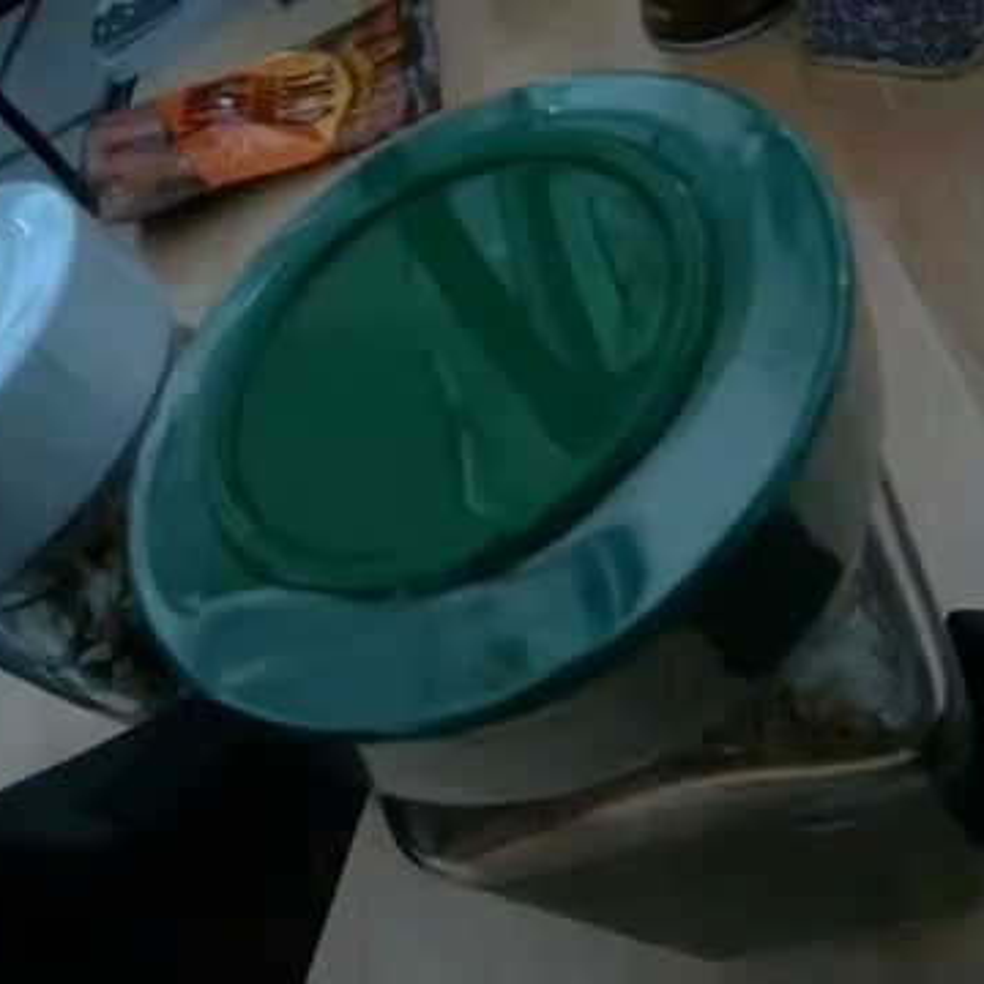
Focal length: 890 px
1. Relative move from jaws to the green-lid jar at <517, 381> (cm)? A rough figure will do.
left: 1, up: 4, back: 4
